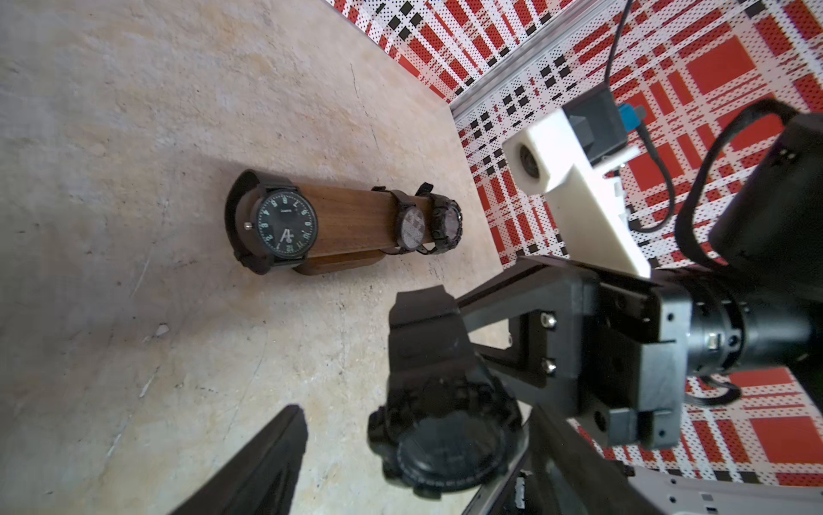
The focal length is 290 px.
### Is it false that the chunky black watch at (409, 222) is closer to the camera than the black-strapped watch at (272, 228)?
Yes.

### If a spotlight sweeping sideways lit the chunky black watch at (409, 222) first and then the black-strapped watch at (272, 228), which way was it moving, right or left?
Left.

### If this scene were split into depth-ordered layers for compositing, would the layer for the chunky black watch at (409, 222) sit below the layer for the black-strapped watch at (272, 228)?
Yes.

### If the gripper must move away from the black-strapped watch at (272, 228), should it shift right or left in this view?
Right.

